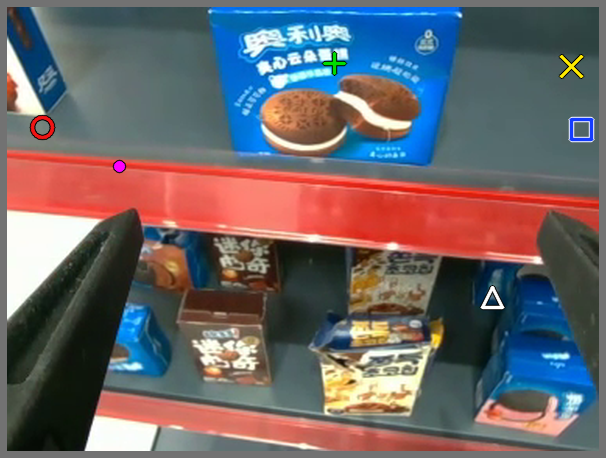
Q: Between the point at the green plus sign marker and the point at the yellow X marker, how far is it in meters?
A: ~0.181m.
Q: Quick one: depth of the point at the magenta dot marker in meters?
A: ~0.282m.
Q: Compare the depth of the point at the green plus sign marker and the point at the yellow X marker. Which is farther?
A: The point at the yellow X marker.
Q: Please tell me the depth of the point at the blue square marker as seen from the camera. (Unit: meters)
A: ~0.281m.
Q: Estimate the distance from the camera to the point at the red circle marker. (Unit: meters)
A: ~0.310m.
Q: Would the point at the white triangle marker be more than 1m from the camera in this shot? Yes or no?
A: No.
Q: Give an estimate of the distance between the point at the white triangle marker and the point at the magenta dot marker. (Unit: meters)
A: ~0.526m.
